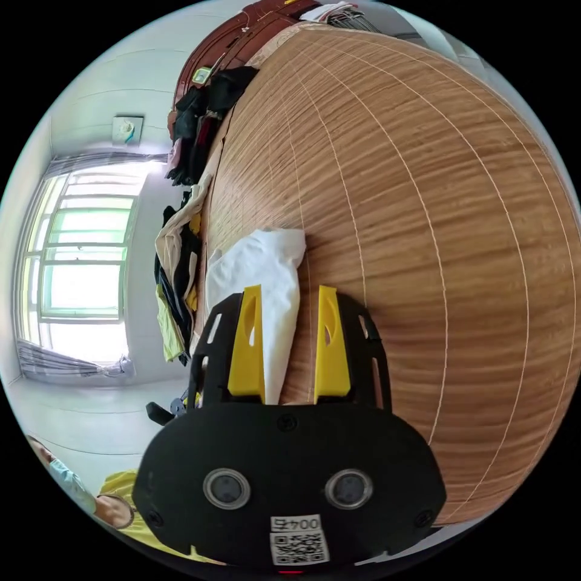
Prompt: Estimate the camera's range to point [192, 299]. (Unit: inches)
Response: 27.0 inches

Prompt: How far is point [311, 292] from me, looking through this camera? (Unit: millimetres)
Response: 199 millimetres

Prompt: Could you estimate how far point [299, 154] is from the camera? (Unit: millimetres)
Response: 216 millimetres

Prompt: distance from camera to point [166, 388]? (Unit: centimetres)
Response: 138.7 centimetres

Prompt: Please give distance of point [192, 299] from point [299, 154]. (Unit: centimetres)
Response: 70.2 centimetres

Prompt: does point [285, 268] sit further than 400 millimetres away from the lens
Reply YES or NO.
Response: NO

